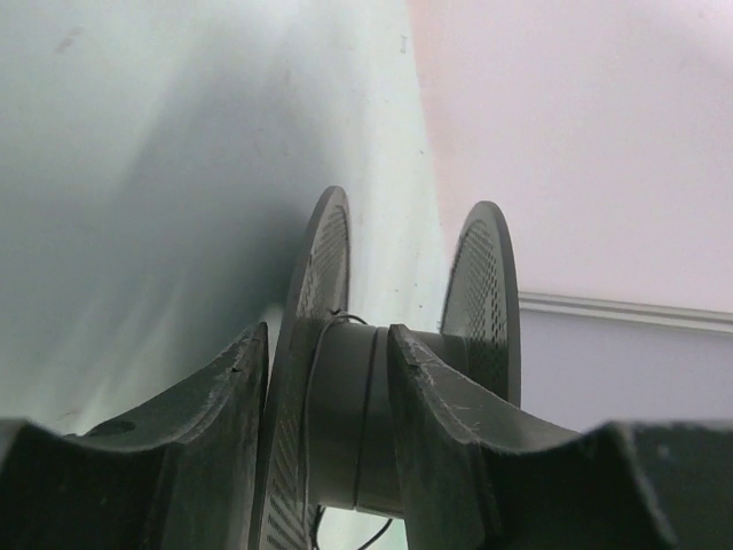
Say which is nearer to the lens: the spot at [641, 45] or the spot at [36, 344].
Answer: spot at [36, 344]
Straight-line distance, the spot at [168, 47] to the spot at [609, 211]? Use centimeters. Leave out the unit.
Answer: 63.1
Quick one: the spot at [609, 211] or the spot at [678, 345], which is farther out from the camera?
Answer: spot at [678, 345]
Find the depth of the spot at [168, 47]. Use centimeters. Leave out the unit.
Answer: 14.5
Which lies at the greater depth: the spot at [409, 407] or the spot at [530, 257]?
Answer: spot at [530, 257]
